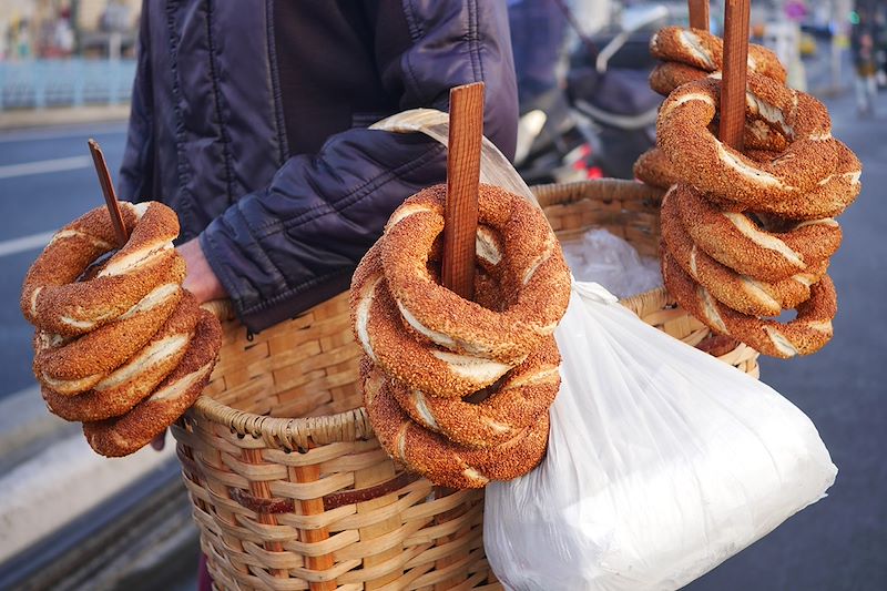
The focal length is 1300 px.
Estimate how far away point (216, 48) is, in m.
1.33
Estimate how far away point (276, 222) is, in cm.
121.0
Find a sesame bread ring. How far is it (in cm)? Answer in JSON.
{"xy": [517, 276], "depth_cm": 97.5}
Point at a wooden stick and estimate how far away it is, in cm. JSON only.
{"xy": [461, 189], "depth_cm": 96.2}
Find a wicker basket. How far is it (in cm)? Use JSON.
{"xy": [333, 451], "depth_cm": 102.8}
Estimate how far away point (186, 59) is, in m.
1.36
